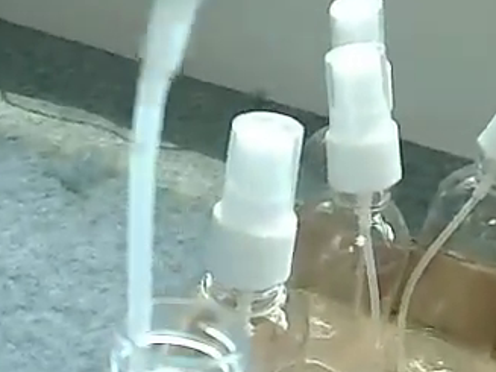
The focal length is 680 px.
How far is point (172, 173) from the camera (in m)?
0.42
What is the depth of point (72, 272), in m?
0.34
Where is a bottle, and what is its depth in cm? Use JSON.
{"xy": [486, 222], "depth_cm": 24.7}
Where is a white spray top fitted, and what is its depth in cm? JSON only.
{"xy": [254, 216], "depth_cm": 16.8}
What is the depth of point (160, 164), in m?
0.43
